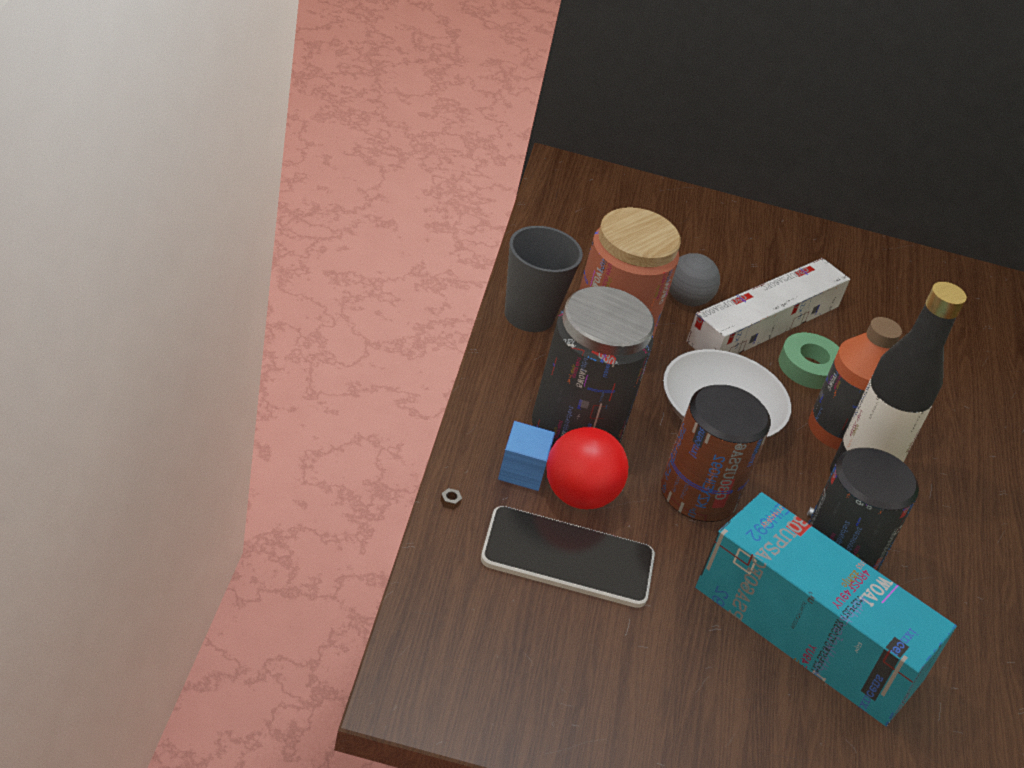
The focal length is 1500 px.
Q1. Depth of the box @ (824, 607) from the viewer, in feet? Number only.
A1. 4.0

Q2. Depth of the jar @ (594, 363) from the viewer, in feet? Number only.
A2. 4.3

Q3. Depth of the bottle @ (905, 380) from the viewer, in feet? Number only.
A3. 4.4

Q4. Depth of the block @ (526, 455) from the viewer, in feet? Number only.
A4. 4.4

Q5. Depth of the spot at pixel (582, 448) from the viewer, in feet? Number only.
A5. 4.3

